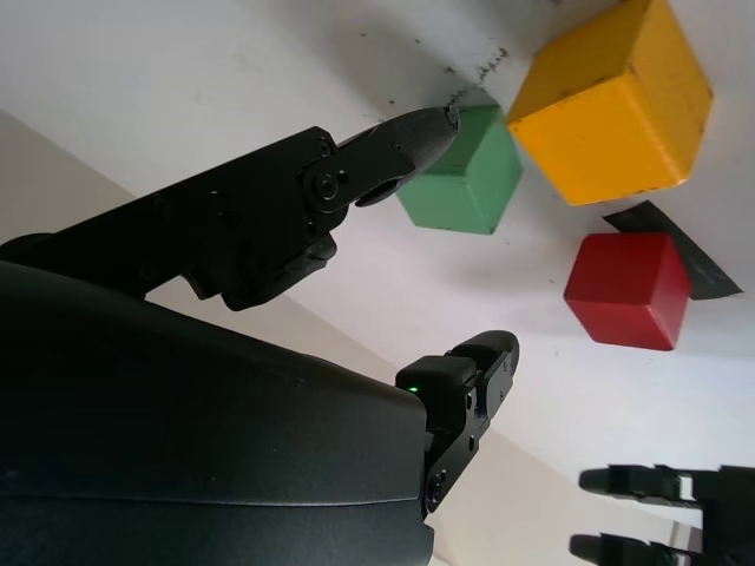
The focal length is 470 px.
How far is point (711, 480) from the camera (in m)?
0.261
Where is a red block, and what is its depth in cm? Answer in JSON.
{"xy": [628, 289], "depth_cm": 23.5}
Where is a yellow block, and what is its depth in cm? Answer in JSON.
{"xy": [609, 112], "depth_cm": 14.5}
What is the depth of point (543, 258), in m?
0.318
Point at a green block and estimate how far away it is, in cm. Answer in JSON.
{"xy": [463, 195], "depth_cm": 21.8}
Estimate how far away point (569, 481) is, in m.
0.951
